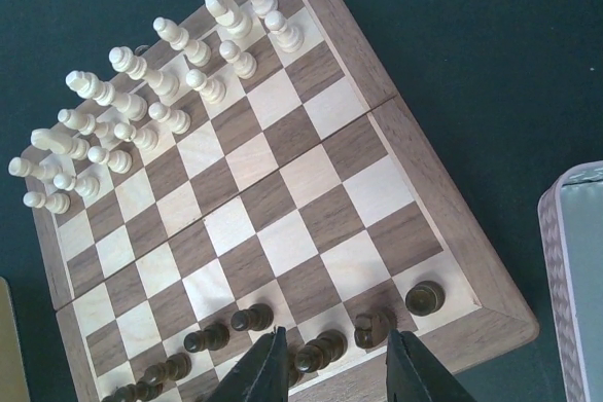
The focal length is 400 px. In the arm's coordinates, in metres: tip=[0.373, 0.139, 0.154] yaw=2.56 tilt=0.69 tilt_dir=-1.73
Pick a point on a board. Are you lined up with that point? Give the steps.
Board: at (305, 198)
Going straight down, the gripper lands at: (411, 315)
Offset right in the image ≈ -0.059 m
Offset up in the image ≈ 0.065 m
Image right, in the arm's axes = (cos(yaw), sin(yaw)) = (cos(2.56), sin(2.56)) = (-0.836, 0.549)
Image up, in the arm's axes = (-sin(yaw), cos(yaw)) = (-0.549, -0.836)
Move = offset right × image right + offset up × image up = -0.059 × (-0.836, 0.549) + 0.065 × (-0.549, -0.836) = (0.014, -0.087) m
New position = tip + move = (0.373, 0.139) + (0.014, -0.087) = (0.387, 0.052) m
Length of the move = √(0.014² + (-0.087)²) = 0.088 m
Lined up (within 0.02 m)? 0.088 ≥ 0.02, so no
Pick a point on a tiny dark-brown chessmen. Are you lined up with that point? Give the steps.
Tiny dark-brown chessmen: at (426, 298)
Going straight down, the gripper lands at: (411, 315)
Offset right in the image ≈ 0.011 m
Offset up in the image ≈ 0.009 m
Image right, in the arm's axes = (cos(yaw), sin(yaw)) = (cos(2.56), sin(2.56)) = (-0.836, 0.549)
Image up, in the arm's axes = (-sin(yaw), cos(yaw)) = (-0.549, -0.836)
Move = offset right × image right + offset up × image up = 0.011 × (-0.836, 0.549) + 0.009 × (-0.549, -0.836) = (-0.014, -0.001) m
New position = tip + move = (0.373, 0.139) + (-0.014, -0.001) = (0.359, 0.138) m
Length of the move = √((-0.014)² + (-0.001)²) = 0.014 m
Lined up (within 0.02 m)? 0.014 < 0.02, so yes
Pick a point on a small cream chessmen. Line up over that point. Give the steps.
Small cream chessmen: at (198, 51)
Going straight down, the gripper lands at: (411, 315)
Offset right in the image ≈ -0.135 m
Offset up in the image ≈ 0.170 m
Image right, in the arm's axes = (cos(yaw), sin(yaw)) = (cos(2.56), sin(2.56)) = (-0.836, 0.549)
Image up, in the arm's axes = (-sin(yaw), cos(yaw)) = (-0.549, -0.836)
Move = offset right × image right + offset up × image up = -0.135 × (-0.836, 0.549) + 0.170 × (-0.549, -0.836) = (0.020, -0.216) m
New position = tip + move = (0.373, 0.139) + (0.020, -0.216) = (0.393, -0.077) m
Length of the move = √(0.020² + (-0.216)²) = 0.217 m
Lined up before the move (within 0.02 m)? 0.217 ≥ 0.02, so no
